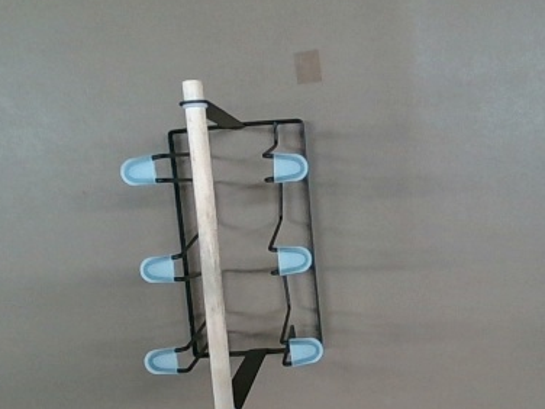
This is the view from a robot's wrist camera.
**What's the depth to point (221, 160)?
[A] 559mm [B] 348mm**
A

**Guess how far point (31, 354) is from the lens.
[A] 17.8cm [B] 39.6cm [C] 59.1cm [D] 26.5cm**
C

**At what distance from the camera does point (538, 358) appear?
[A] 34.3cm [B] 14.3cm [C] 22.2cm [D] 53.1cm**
D

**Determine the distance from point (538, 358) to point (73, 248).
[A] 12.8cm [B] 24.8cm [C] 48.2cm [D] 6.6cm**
C

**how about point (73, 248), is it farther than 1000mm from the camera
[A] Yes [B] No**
B

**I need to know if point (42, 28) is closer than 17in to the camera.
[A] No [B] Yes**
A

